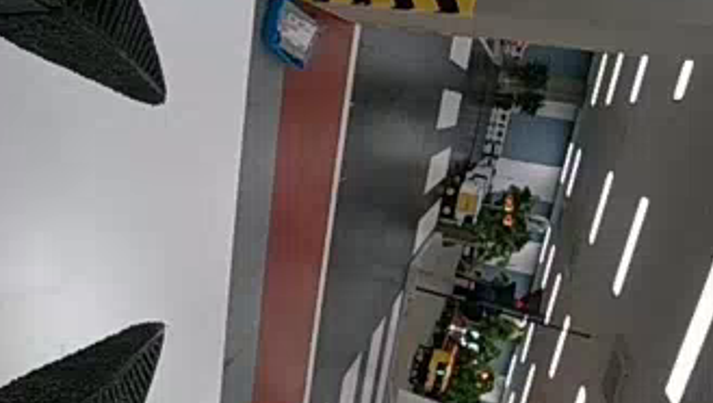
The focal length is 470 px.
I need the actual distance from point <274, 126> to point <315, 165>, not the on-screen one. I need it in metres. 0.605 metres
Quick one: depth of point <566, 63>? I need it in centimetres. 1244.0 centimetres
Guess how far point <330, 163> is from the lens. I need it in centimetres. 302.1 centimetres
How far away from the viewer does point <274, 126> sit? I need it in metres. 2.195 metres
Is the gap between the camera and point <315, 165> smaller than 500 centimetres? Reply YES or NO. YES
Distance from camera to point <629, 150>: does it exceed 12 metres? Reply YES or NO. NO
